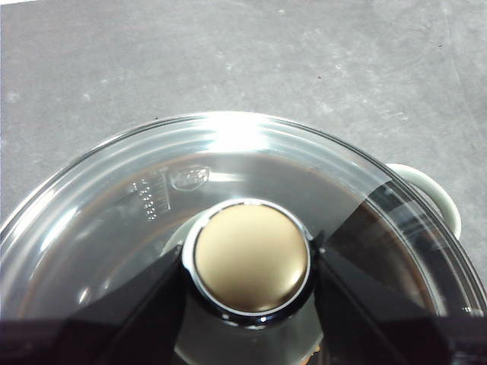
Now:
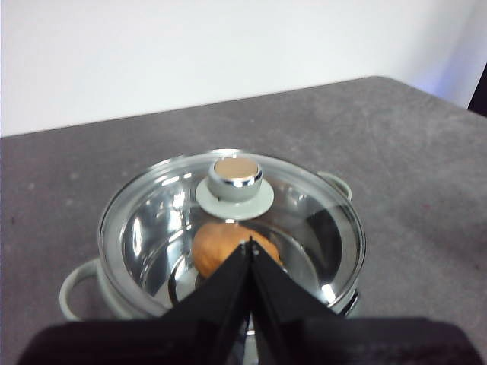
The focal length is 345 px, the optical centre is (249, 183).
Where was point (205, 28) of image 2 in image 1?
out of view
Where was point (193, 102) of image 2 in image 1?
out of view
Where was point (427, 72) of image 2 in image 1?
out of view
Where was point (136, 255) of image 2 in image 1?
hidden
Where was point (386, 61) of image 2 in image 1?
out of view
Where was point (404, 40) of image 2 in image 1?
out of view
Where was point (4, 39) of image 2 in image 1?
out of view
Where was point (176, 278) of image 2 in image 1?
hidden
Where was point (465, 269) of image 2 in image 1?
out of view
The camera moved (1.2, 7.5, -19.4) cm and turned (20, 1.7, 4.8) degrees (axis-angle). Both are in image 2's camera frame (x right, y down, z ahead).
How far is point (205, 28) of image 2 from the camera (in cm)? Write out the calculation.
In image 1: out of view, so can't triangulate
Depth by eye ≈ 75.5 cm
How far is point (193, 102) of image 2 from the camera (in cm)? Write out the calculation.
In image 1: out of view, so can't triangulate
Depth by eye ≈ 84.9 cm
